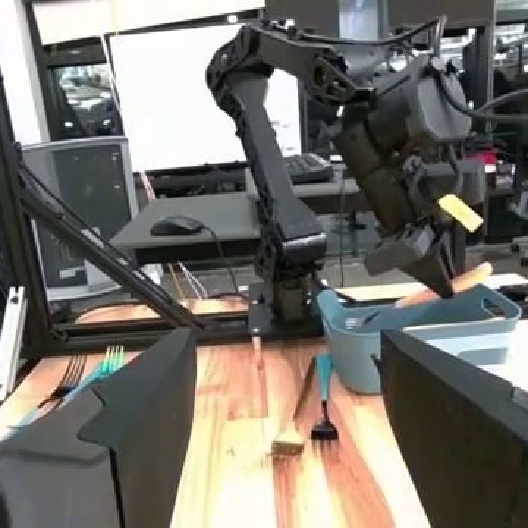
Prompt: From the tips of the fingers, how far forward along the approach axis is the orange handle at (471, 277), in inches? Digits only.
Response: 14.2

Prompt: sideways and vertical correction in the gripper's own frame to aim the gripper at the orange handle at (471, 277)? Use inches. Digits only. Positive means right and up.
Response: 8.7, -5.2

